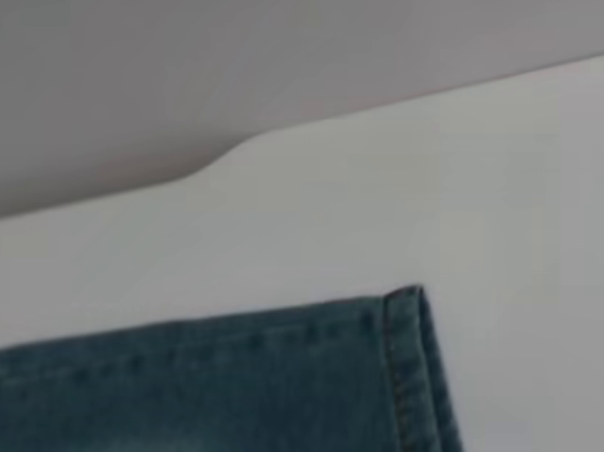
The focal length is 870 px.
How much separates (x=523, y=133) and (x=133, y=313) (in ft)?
0.746

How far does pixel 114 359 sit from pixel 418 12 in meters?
0.234

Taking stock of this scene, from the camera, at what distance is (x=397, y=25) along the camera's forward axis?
441mm

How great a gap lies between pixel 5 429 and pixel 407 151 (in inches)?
9.81

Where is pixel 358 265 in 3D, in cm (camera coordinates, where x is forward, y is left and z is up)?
(43.9, -2.8, -2.0)

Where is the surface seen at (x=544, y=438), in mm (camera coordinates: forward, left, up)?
(352, -98, -86)

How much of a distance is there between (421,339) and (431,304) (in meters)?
0.020

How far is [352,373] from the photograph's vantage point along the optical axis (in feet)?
1.308

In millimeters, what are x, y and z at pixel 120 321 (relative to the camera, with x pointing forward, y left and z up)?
(471, 95, -50)

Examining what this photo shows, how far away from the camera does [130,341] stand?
459 millimetres

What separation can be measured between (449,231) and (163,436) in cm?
16.8

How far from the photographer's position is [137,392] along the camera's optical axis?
0.437 metres

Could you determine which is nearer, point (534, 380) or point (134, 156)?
point (534, 380)

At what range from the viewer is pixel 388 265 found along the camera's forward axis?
0.432m

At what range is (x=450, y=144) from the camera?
0.467m

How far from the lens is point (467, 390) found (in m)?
0.376

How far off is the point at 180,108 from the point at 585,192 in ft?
0.747

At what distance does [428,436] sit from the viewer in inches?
14.46

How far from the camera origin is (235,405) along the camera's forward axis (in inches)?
16.24
